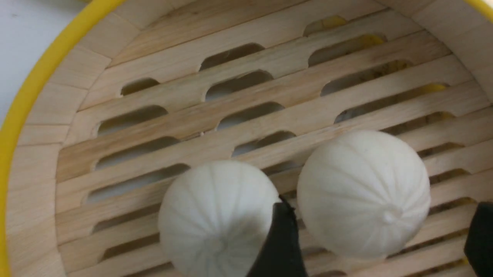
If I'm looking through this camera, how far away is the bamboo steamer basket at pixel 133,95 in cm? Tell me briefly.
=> Estimated at 15.4 cm.
